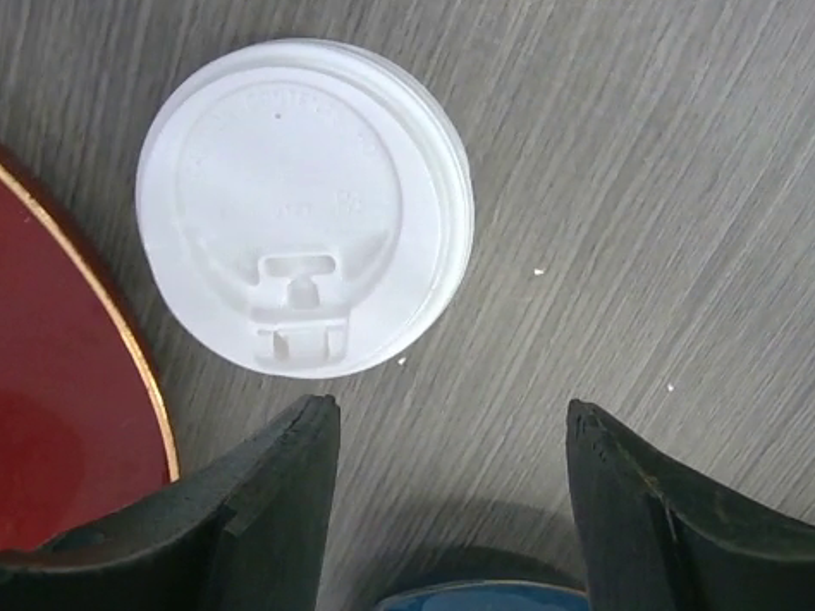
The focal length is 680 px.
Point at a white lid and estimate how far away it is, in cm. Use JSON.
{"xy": [305, 188], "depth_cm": 16.2}
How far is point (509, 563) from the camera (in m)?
0.285
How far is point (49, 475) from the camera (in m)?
0.234
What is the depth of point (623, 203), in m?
0.219
